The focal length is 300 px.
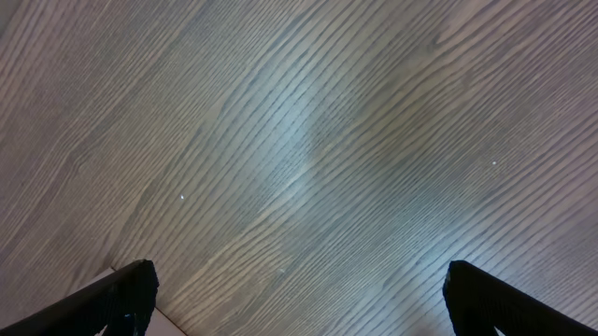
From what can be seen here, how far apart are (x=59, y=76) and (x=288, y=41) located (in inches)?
11.19

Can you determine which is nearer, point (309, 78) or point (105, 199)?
point (309, 78)

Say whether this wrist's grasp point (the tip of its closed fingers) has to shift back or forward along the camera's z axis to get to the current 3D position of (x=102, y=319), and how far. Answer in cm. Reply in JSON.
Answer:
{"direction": "back", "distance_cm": 2.3}

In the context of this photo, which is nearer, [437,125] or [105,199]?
[437,125]

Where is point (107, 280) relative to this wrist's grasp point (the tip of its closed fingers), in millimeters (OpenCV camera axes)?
(-48, -6, -18)

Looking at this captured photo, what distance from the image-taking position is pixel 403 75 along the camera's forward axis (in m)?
0.32

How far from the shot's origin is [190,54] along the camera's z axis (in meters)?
0.34

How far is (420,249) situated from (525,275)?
12.0 centimetres

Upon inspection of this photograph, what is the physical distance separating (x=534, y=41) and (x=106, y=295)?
1.301ft

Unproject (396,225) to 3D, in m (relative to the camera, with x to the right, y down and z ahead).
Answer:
(0.116, 0.068, 0.349)

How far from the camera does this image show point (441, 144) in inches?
12.91

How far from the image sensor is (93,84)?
0.36m

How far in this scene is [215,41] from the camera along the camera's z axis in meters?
0.34

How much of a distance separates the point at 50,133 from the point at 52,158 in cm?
3.1

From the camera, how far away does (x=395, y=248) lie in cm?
35.4

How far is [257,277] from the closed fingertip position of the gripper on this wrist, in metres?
0.31

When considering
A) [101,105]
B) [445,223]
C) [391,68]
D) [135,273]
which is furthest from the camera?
[101,105]

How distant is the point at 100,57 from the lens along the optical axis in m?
0.36

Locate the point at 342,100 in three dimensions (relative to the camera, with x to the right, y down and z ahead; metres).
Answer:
(0.051, -0.073, 0.332)

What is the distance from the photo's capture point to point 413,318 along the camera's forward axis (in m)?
0.37

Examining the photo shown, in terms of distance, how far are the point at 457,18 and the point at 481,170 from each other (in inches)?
6.34

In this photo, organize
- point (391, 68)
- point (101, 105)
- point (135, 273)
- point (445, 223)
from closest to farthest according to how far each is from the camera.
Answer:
point (135, 273)
point (391, 68)
point (445, 223)
point (101, 105)

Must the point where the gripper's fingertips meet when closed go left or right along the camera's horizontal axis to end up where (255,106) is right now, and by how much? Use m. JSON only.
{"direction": "left", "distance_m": 0.046}

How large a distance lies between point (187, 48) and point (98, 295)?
0.33 meters

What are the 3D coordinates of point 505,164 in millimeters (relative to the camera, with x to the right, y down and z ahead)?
(225, -2, 324)

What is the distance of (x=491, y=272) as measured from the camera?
345mm
